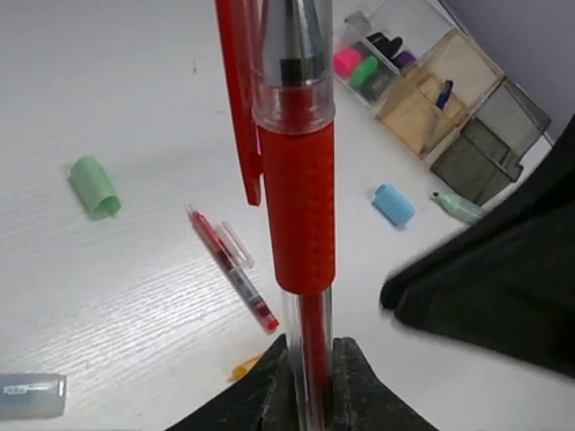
Side to side, the width of the green cap located at (92, 185) is about 1 inch.
The direct distance between the red pen located at (275, 4) and the green cap located at (92, 185) works out to 14 inches.
